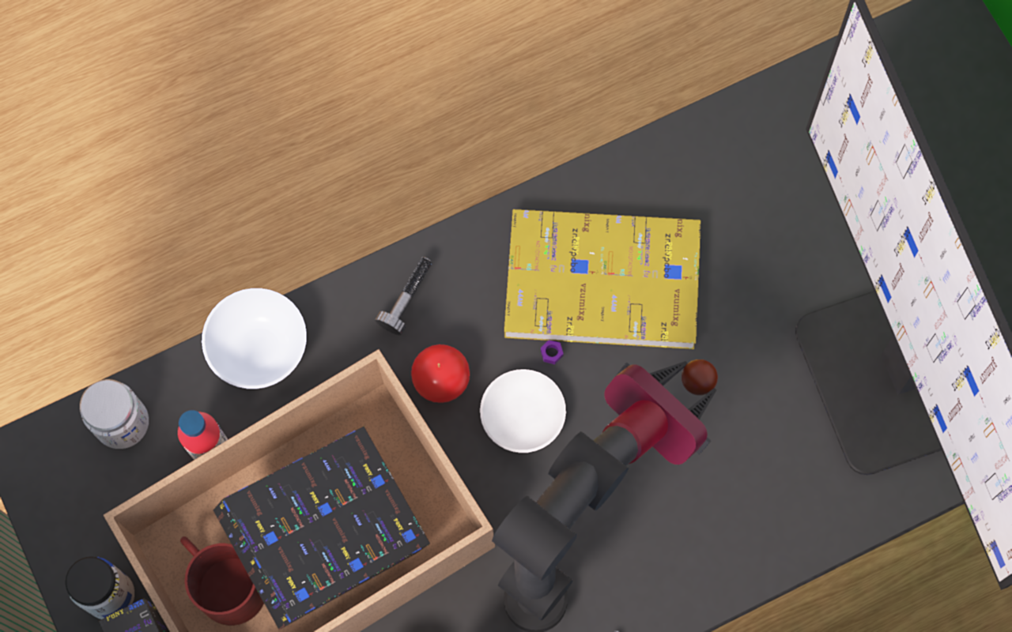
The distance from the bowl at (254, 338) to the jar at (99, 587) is 39 centimetres.
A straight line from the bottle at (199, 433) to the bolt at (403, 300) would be 33 centimetres long.
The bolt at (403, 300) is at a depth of 242 centimetres.
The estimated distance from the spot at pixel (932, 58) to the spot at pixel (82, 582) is 128 centimetres.
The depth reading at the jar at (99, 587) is 223 centimetres.
